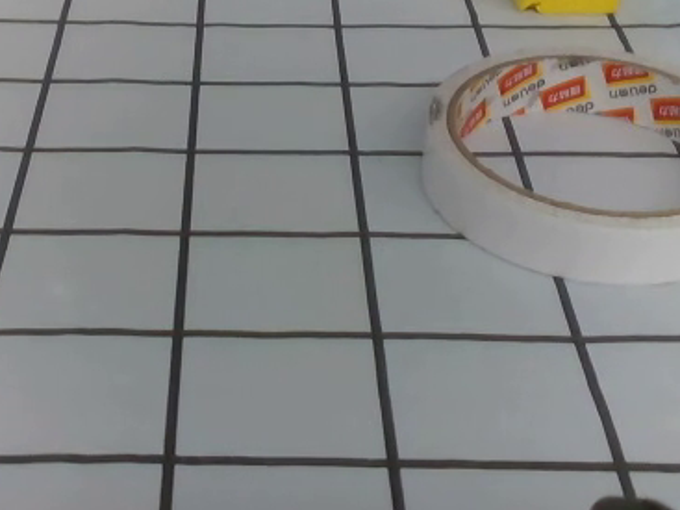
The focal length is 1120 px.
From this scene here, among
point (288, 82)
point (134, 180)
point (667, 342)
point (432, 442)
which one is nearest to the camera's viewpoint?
point (432, 442)

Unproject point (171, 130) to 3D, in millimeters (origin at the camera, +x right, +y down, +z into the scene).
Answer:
(-54, -40, 357)

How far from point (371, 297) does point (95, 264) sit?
2.95 inches

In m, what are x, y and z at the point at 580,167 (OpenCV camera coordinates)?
(0.073, -0.026, 0.352)

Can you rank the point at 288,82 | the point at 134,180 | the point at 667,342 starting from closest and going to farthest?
the point at 667,342 < the point at 134,180 < the point at 288,82

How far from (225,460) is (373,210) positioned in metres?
0.105

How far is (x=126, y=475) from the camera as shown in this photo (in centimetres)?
24.3

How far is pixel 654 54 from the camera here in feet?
1.359

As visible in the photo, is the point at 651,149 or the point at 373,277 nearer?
the point at 373,277

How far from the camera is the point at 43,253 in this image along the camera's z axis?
0.303 metres

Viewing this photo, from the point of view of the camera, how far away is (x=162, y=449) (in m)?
0.249

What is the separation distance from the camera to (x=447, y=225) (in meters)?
0.324

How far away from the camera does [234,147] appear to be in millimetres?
351

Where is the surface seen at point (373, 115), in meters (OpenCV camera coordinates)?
(0.011, -0.045, 0.371)

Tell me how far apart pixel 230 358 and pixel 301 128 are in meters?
0.110

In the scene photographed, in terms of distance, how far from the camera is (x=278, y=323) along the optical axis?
286mm

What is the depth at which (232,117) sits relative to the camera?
365 mm

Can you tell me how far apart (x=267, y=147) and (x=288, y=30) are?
8.0cm

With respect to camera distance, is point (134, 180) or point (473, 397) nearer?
point (473, 397)

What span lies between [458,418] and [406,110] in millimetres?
140

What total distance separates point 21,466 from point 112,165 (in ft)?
0.399

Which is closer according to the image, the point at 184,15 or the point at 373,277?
the point at 373,277

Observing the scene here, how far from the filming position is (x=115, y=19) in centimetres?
41.6
